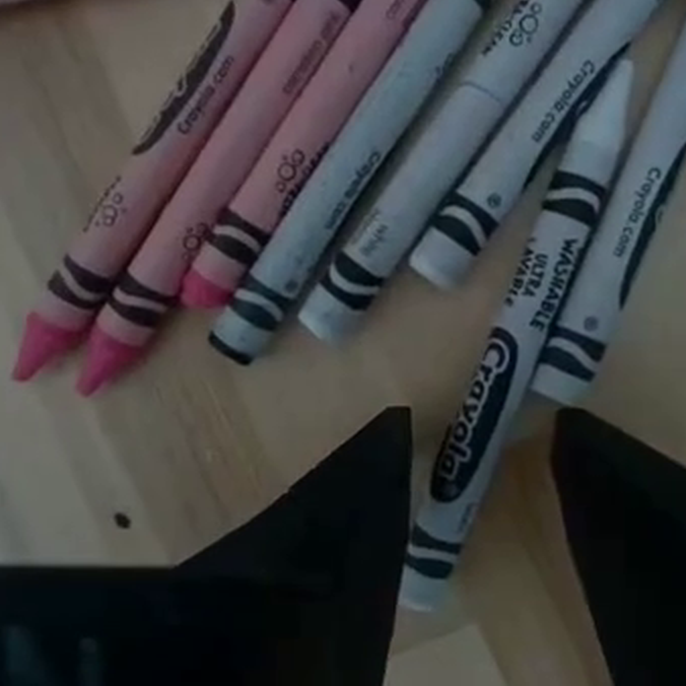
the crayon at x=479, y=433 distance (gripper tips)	17 millimetres.
